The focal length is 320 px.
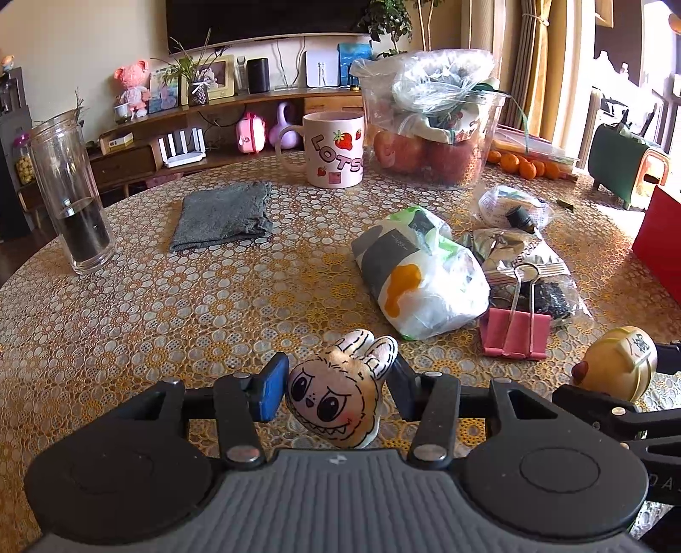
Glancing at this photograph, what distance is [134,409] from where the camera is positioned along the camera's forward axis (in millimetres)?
72

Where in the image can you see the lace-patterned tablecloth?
[170,323]

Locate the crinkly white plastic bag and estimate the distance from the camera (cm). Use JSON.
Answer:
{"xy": [419, 280], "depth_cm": 19.8}

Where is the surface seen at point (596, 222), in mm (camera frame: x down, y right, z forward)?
(-97, 410, 371)

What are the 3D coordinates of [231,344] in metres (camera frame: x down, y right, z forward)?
(0.043, -0.074, 0.214)

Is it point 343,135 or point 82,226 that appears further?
point 343,135

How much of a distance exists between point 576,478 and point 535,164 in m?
0.619

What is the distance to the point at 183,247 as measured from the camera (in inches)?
12.10

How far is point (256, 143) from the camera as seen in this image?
1523mm

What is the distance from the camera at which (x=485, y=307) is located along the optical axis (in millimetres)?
219

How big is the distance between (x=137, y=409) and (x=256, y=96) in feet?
5.606

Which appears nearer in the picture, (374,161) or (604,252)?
(604,252)

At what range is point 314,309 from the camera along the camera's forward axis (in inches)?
9.47

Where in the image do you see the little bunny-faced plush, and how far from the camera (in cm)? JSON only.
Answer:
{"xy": [340, 393], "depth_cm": 11.7}

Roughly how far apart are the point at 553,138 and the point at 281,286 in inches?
71.69

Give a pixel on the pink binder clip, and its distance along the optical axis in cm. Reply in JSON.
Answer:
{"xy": [515, 336], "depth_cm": 19.3}

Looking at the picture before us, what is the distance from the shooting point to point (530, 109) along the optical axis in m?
1.264

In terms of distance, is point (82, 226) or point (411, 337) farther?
point (82, 226)

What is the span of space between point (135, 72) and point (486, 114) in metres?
1.959

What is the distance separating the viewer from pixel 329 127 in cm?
35.8

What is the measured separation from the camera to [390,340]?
13.6 centimetres
